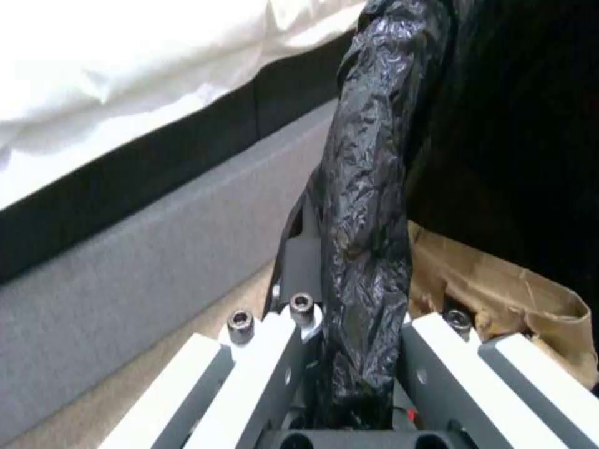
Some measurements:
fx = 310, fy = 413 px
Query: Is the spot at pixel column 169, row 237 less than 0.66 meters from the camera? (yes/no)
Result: yes
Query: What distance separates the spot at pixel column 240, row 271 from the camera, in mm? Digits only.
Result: 570
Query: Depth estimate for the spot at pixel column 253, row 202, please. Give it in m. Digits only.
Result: 0.539
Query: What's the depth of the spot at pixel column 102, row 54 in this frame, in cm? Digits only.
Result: 27.3
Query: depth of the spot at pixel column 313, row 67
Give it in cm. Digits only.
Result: 58.4
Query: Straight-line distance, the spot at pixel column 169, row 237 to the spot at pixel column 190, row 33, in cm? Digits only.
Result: 21.6
